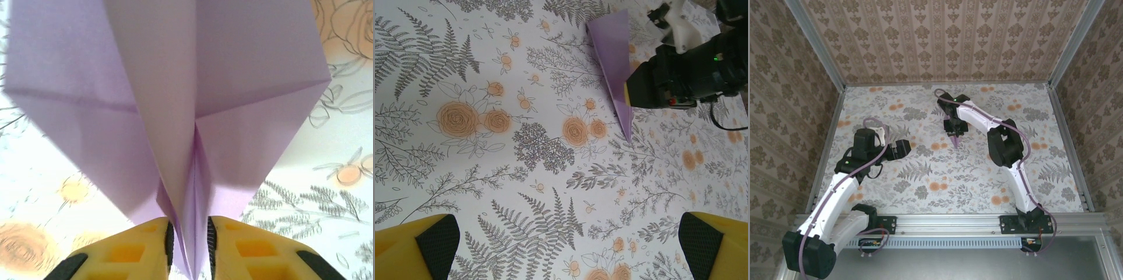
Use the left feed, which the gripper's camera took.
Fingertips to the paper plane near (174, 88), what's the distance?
approx. 2.2 in
